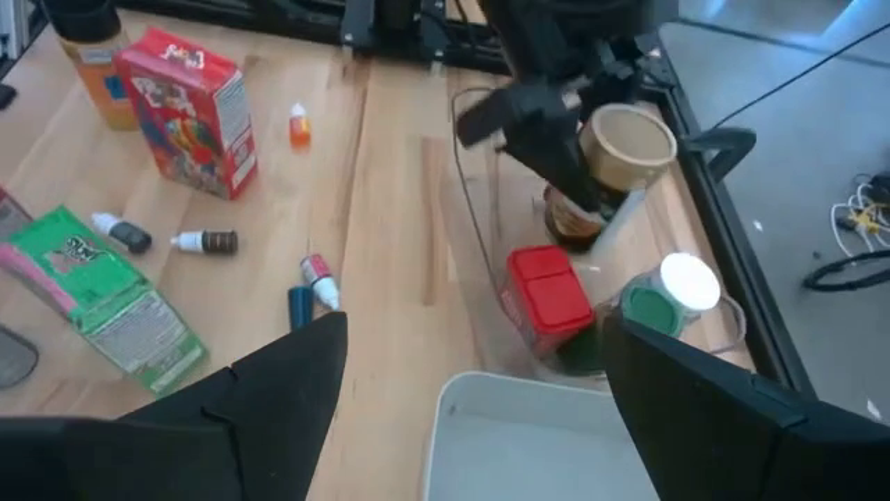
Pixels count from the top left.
> Moving the white-lidded green jar at [690, 280] horizontally to reach the red box at [549, 295]: right or left? Return JSON.
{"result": "left"}
> Does a forward translation of 33 centimetres carry the gripper's fingertips past the point level with the red box at [549, 295]? Return JSON.
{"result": true}
